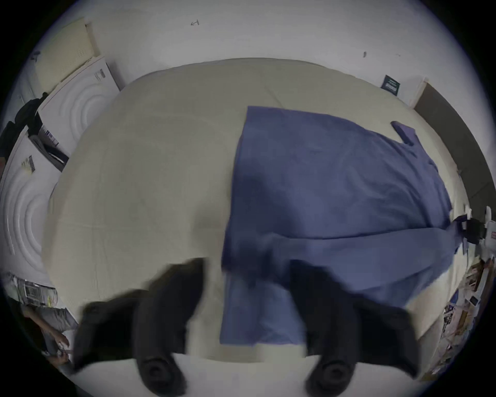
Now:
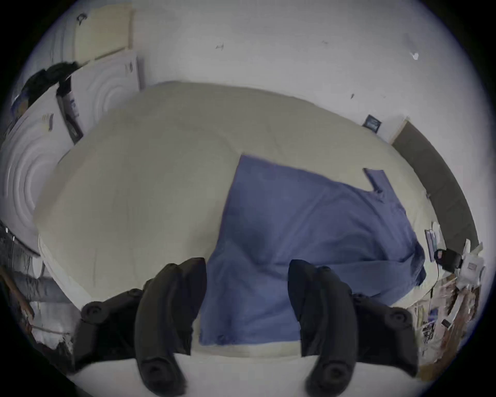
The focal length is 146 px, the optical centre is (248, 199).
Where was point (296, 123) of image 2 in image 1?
[311, 90]
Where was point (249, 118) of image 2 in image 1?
[245, 91]
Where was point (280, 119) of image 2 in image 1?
[289, 86]
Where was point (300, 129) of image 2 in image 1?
[318, 97]
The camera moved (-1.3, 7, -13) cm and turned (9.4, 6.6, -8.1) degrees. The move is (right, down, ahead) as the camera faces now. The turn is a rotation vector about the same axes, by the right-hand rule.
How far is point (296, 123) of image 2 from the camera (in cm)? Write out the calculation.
In image 1: (311, 90)
Lens distortion: too large to triangulate
Estimated depth ≈ 51.2 cm
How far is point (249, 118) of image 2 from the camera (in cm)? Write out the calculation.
In image 1: (245, 91)
Lens distortion: too large to triangulate
Estimated depth ≈ 46.3 cm
